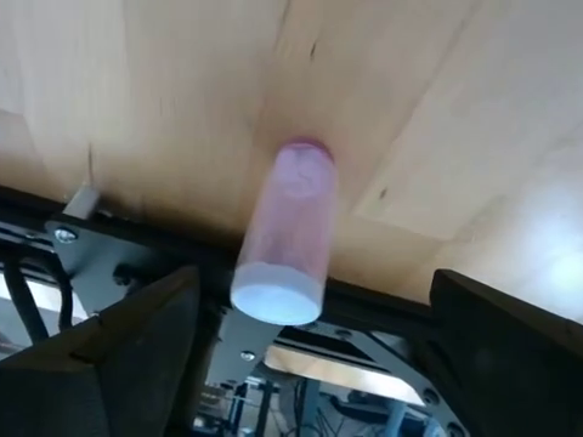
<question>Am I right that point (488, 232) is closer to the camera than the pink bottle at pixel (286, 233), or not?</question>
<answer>no</answer>
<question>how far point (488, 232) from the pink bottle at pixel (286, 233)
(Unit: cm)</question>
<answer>Roughly 9.8cm in a straight line.</answer>
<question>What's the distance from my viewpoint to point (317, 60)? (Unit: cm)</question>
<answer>I'd say 11.9cm.</answer>
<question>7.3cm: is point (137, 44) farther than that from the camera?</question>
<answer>yes</answer>
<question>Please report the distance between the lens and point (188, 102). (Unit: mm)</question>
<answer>Depth: 139mm.</answer>
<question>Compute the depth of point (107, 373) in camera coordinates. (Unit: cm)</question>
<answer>I'd estimate 6.2cm.</answer>
